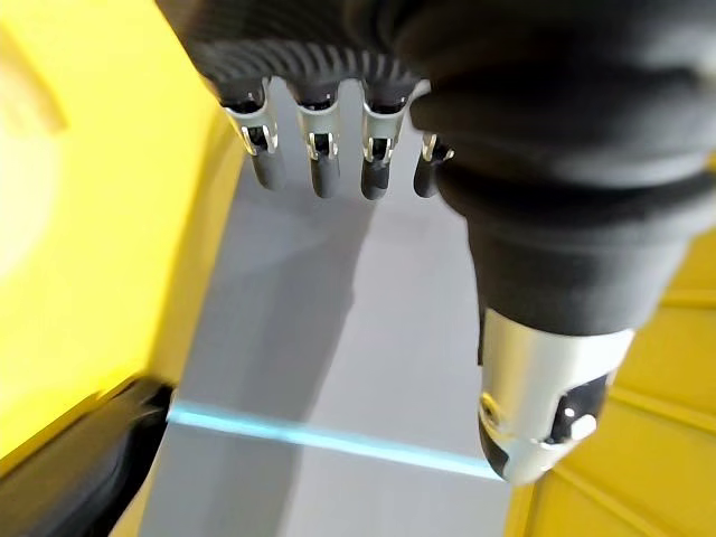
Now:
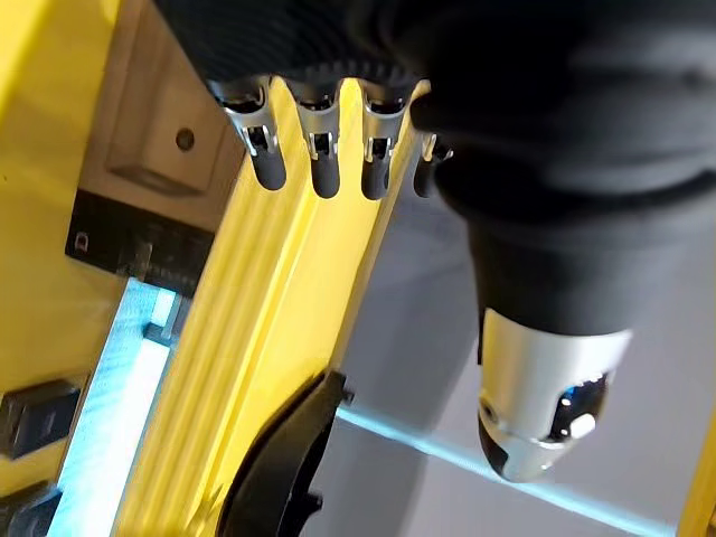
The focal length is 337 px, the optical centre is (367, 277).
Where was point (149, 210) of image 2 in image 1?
out of view
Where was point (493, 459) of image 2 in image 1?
on the gripper
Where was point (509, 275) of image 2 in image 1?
on the gripper
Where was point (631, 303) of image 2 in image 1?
on the gripper
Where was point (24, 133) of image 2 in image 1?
out of view
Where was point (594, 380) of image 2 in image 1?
on the gripper
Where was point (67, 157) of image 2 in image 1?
out of view
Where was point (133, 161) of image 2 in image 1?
out of view
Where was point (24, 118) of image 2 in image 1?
out of view
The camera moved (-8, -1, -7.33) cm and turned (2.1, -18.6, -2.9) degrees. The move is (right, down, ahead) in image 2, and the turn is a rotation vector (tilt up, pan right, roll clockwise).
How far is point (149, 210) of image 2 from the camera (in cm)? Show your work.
Match in image 1: out of view, so can't triangulate
Depth ≈ 47.3 cm
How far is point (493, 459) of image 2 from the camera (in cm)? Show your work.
Match in image 1: it moves with the camera, so can't triangulate
Depth ≈ 11.5 cm
